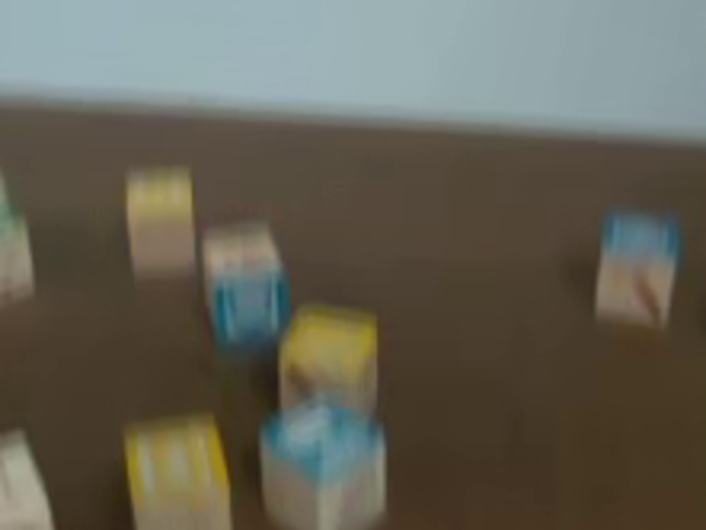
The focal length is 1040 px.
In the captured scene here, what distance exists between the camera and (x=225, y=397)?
41.3 cm

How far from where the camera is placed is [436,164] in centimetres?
59.5

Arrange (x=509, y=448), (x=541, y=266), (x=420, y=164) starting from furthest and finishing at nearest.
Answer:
(x=420, y=164) → (x=541, y=266) → (x=509, y=448)

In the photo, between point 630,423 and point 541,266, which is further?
point 541,266

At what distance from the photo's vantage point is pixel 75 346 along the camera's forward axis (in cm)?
44.0

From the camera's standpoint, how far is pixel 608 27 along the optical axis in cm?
60.4

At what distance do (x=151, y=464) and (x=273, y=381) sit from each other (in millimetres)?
95

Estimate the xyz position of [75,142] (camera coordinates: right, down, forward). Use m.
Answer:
(-0.169, -0.075, 0.617)

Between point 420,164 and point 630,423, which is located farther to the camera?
point 420,164

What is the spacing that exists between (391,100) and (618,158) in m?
0.141

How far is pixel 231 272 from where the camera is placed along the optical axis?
1.424 feet

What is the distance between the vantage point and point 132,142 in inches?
24.33

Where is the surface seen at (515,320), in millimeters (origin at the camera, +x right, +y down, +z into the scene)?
(70, 23, 463)

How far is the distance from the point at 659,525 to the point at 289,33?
38.1 centimetres

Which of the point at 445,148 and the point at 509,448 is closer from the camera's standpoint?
the point at 509,448

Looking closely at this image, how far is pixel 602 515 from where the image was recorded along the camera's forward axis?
365mm

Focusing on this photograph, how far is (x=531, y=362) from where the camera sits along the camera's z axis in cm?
43.8

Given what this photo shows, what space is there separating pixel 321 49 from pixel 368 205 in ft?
0.439

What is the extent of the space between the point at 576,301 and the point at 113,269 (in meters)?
0.216

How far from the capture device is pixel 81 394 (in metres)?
0.413

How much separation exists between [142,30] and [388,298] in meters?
0.277

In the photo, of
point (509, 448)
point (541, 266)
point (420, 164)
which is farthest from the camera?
point (420, 164)

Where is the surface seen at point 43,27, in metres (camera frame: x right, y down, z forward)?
(-0.202, -0.155, 0.651)
